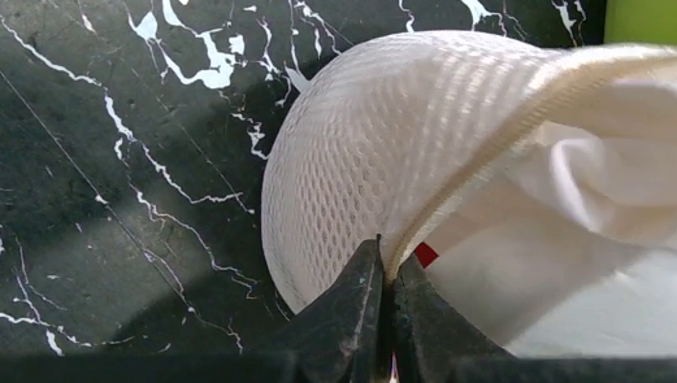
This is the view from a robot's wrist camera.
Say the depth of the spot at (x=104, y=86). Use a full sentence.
Along the camera's viewing axis, the spot at (x=104, y=86) is 21.1 centimetres out.
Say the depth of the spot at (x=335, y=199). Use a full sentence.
Along the camera's viewing axis, the spot at (x=335, y=199) is 16.4 centimetres out.
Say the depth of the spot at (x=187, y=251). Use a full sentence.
Along the camera's viewing axis, the spot at (x=187, y=251) is 23.7 centimetres out.
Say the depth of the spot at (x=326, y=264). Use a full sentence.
Along the camera's viewing axis, the spot at (x=326, y=264) is 16.3 centimetres out.
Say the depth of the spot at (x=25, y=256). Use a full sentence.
Along the camera's viewing axis, the spot at (x=25, y=256) is 21.0 centimetres out.
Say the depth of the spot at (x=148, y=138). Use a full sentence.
Along the camera's viewing axis, the spot at (x=148, y=138) is 22.1 centimetres out.
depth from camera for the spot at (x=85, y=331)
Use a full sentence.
The spot at (x=85, y=331) is at a depth of 22.4 centimetres.
